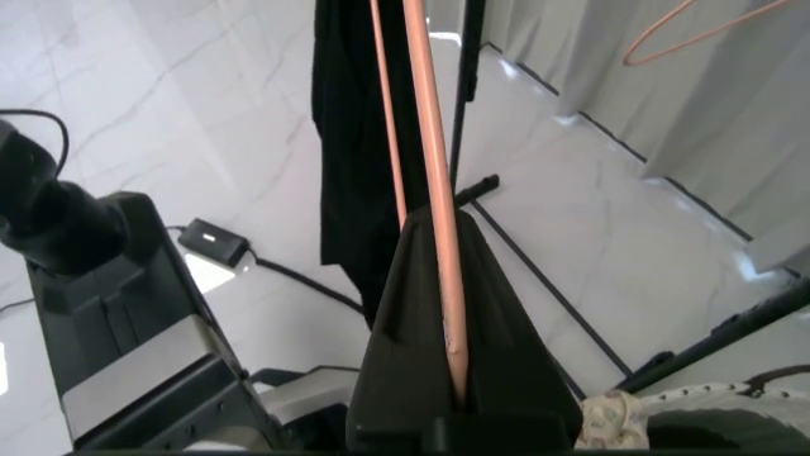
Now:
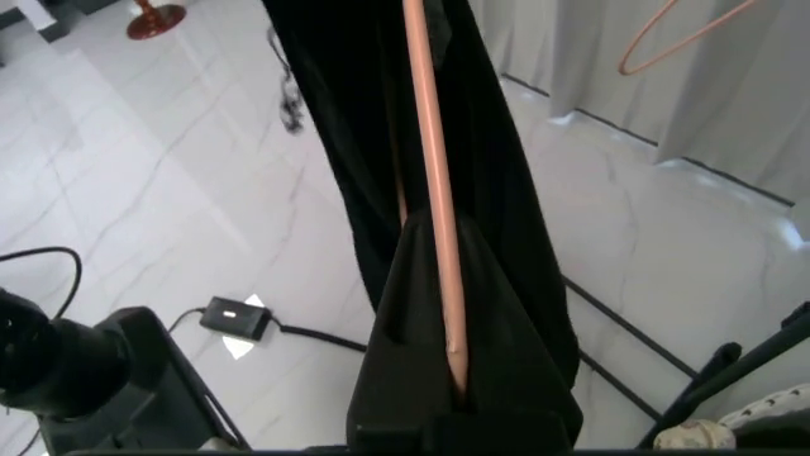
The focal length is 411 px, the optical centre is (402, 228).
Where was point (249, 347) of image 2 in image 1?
[223, 272]
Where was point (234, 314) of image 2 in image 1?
[213, 239]
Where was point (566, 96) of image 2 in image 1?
[574, 98]
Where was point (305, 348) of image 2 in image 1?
[276, 284]
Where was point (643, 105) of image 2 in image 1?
[643, 121]
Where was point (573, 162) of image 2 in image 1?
[566, 162]
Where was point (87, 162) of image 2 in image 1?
[86, 62]
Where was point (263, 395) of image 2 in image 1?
[228, 319]
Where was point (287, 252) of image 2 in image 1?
[276, 191]
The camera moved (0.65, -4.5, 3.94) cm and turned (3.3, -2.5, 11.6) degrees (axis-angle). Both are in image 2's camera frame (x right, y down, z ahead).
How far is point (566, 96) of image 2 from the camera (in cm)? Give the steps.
In image 1: (574, 98)
Lens distortion: small
Without the rotation = (574, 98) rotated by (-3.3, 2.5, -11.6) degrees = (564, 88)
Parallax in y = 88 - 96 = -8 px, too small to triangulate
Depth: about 146.9 cm
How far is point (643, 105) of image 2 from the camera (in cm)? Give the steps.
In image 1: (643, 121)
Lens distortion: small
Without the rotation = (643, 121) rotated by (-3.3, 2.5, -11.6) degrees = (639, 95)
Parallax in y = 95 - 105 = -10 px
Pixels from centre = 95 - 228 = -133 px
Depth = (focal length * move down - pixels from centre * move ahead) / parallax = (411 * (-4.5) - (-133) * 3.94) / (-10) = (-1849.5 - (-524.02)) / (-10) = -1325.48 / (-10) = 132.5 cm
